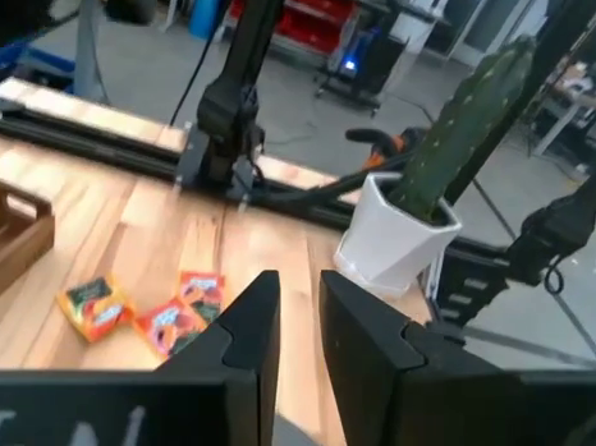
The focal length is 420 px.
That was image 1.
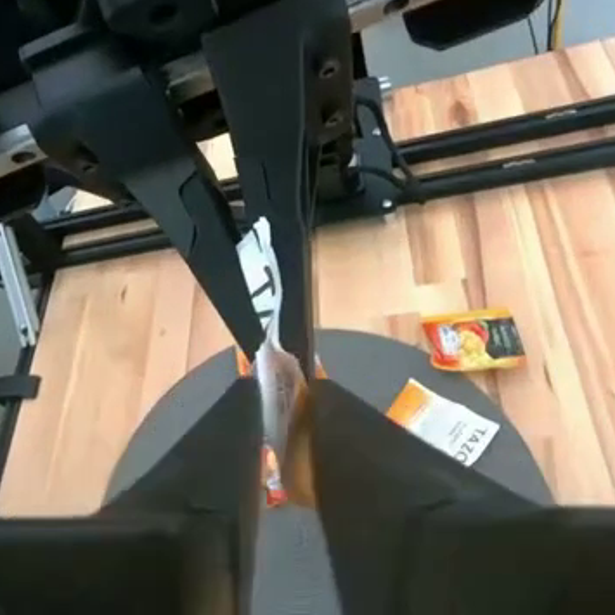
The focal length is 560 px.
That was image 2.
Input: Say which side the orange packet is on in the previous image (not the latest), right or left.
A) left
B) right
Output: A) left
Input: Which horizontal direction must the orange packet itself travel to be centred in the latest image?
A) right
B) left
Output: B) left
